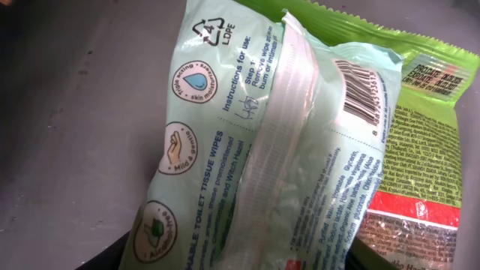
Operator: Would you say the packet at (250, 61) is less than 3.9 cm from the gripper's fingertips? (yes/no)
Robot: No.
